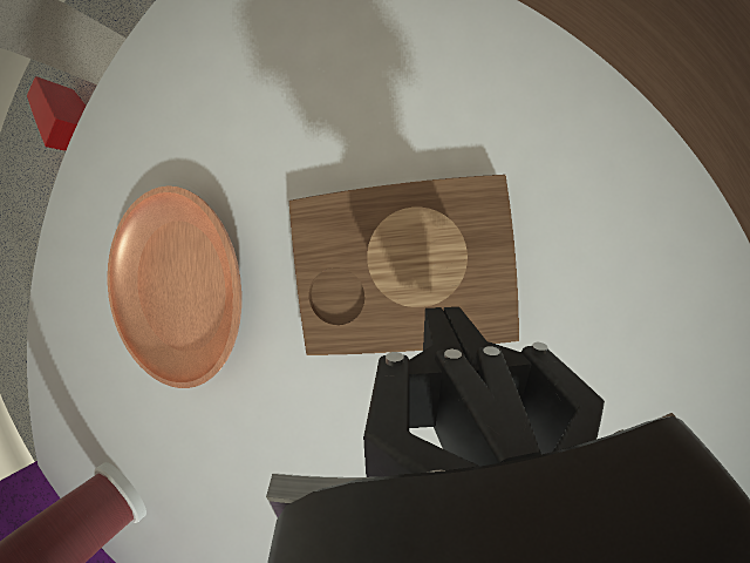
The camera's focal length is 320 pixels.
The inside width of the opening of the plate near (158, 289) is 5.3 inches.
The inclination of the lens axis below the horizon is 79 degrees.
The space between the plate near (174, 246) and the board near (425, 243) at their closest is 1.4 inches.
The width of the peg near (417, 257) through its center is 1.7 inches.
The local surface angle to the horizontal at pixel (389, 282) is 0 degrees.
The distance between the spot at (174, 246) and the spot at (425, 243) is 7.2 inches.
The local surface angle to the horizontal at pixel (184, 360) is 29 degrees.
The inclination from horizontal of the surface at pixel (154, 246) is 0 degrees.
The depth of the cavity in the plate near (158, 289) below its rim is 0.7 inches.
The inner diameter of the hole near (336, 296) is 1.2 inches.
